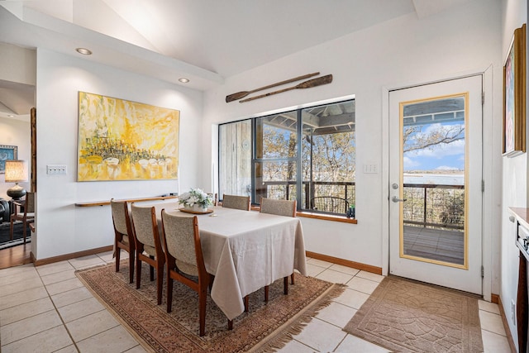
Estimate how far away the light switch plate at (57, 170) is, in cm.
335.9
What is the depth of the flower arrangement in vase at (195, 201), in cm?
269.3
